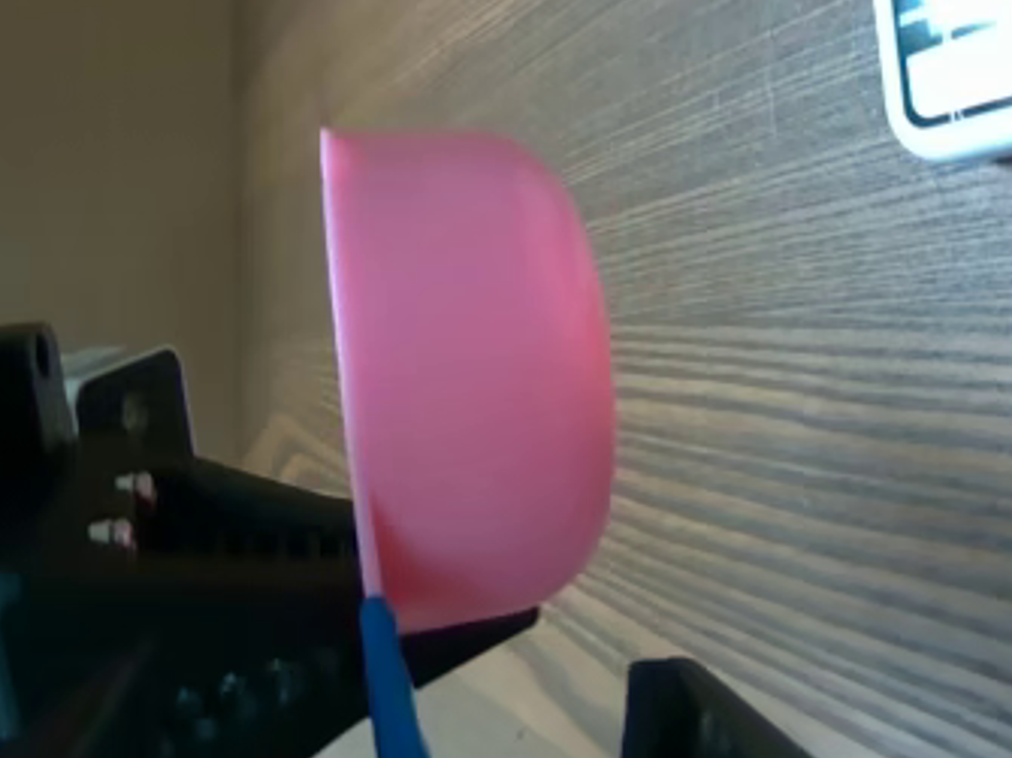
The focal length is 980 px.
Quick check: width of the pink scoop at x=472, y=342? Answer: 0.034 meters
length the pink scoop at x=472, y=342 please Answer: 0.065 meters
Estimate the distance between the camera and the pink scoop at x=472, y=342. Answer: 0.120 meters
